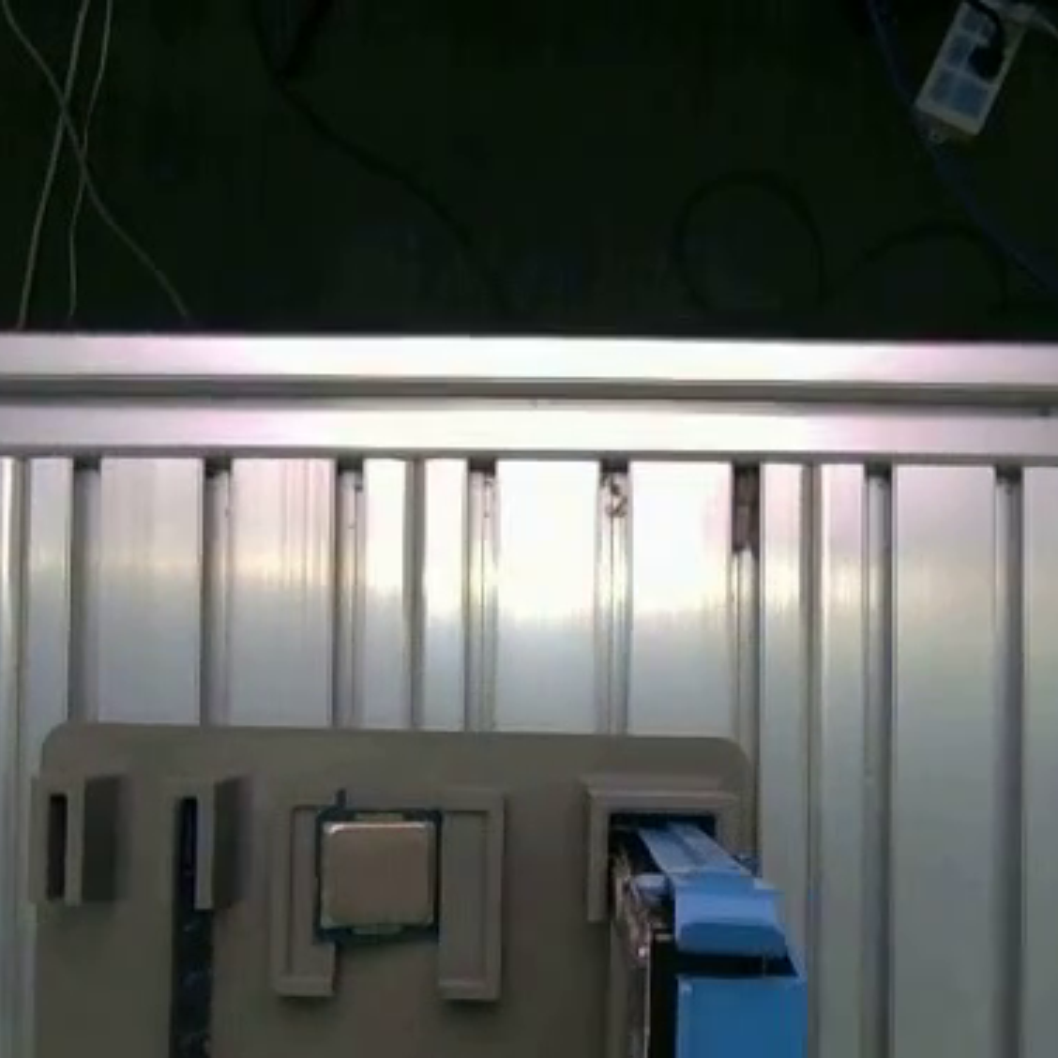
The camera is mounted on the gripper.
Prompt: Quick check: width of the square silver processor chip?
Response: 3.2 cm.

